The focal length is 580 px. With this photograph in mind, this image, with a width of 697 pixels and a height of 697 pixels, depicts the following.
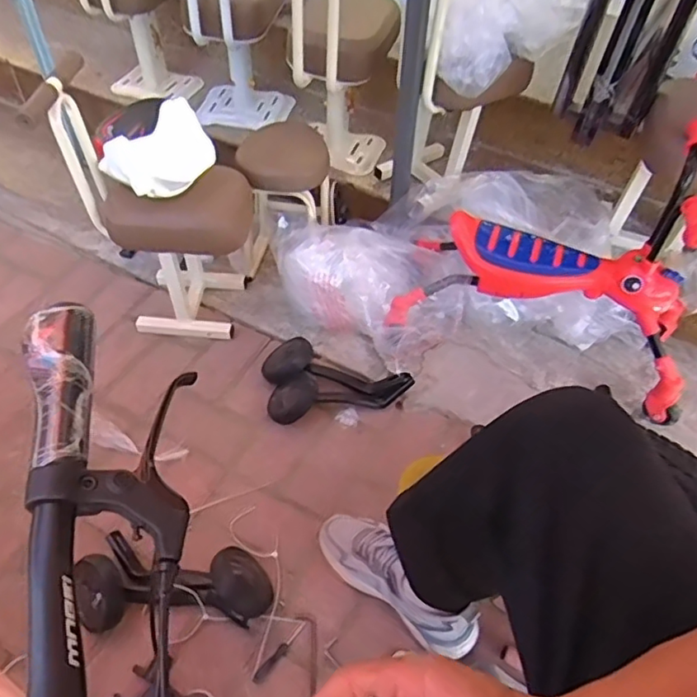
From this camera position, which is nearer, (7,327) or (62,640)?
(62,640)

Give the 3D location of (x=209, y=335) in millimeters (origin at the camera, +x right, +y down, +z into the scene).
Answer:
(-282, -26, 1179)

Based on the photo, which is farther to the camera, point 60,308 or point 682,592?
point 682,592

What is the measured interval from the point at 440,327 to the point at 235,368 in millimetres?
403

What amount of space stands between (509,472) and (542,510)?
0.04 m

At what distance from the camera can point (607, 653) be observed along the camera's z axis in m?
0.49

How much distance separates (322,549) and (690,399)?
0.78 meters

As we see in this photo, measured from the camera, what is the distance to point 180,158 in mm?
958

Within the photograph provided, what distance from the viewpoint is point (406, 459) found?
3.491 ft

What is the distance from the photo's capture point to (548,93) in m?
1.32

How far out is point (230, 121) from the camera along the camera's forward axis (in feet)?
4.65

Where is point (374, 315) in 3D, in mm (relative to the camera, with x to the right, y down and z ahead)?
(47, -60, 1096)

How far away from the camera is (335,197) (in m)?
1.34

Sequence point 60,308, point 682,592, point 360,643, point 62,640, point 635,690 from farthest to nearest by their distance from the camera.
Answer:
point 360,643 → point 682,592 → point 60,308 → point 635,690 → point 62,640

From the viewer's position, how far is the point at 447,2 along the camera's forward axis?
97.7cm

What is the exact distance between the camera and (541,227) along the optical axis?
1.20m

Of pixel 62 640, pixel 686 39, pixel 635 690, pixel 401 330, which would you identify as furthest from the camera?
pixel 686 39

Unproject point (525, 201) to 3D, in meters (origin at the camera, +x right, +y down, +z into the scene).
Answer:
(0.368, -0.304, 1.254)

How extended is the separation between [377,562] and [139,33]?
1.30 metres

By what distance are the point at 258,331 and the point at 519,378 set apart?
1.756 feet

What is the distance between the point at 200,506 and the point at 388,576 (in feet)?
1.09

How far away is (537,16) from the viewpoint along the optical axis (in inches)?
42.35

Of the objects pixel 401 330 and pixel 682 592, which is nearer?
pixel 682 592
